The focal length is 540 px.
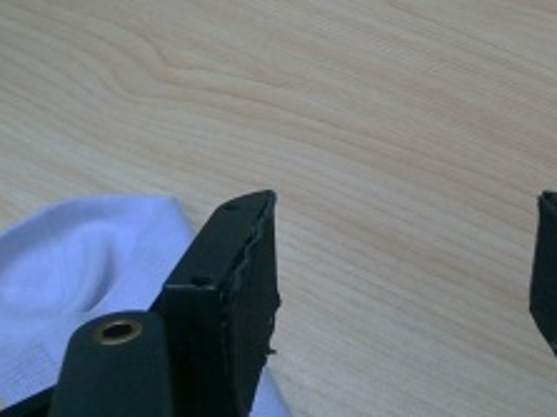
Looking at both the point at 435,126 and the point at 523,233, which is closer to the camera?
the point at 523,233

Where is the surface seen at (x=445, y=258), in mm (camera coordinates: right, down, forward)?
(63, 19, 198)

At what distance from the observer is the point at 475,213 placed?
0.209m

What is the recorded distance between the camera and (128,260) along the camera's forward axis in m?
0.207

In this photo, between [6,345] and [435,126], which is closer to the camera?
[6,345]

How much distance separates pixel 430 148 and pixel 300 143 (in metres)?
0.057

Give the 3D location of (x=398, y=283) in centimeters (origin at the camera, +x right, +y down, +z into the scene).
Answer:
(4.4, 2.7, 19.4)

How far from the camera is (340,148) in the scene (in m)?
0.236

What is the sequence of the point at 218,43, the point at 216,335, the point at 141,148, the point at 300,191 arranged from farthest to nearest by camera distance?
the point at 218,43, the point at 141,148, the point at 300,191, the point at 216,335

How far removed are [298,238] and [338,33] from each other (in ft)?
0.428

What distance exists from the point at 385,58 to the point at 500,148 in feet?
0.256

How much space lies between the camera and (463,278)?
0.629 ft

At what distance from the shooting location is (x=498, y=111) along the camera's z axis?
24.2 cm

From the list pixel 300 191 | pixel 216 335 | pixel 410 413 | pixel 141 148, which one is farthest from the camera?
pixel 141 148

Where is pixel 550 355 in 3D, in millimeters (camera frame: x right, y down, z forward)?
(91, 49, 171)

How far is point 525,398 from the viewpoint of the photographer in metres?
0.164

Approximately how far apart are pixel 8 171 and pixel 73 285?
0.073 m

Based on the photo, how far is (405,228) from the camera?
208 millimetres

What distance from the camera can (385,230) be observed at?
0.681 ft

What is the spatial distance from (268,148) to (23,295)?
0.107 meters

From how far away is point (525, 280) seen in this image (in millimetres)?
189

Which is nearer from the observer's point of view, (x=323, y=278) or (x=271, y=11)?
(x=323, y=278)

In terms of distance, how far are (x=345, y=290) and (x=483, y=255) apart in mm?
54
